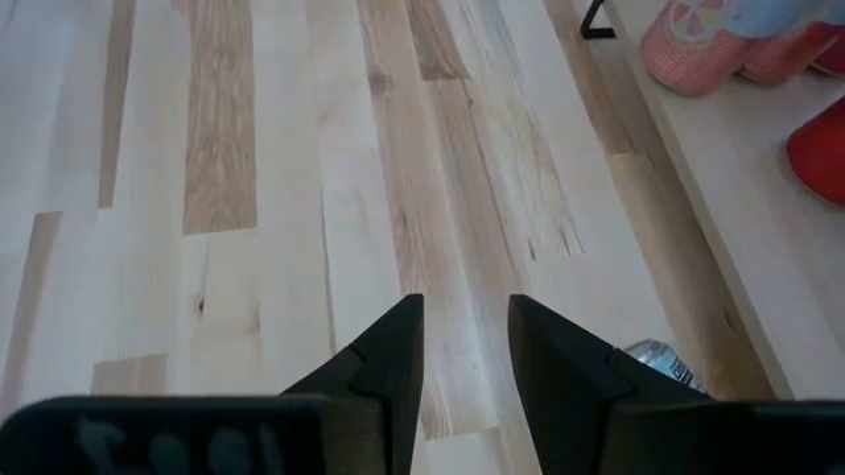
Input: Are the fingertips left or right of the Spindrift can at <703, 37> from this viewpoint?
Output: left
Input: To reach the red can at <816, 140> in this image, which way should the Spindrift can at <703, 37> go vertically?
Output: down
Input: Based on the image, should the gripper go left or right to retreat from the red can at <816, 140>?
Output: left
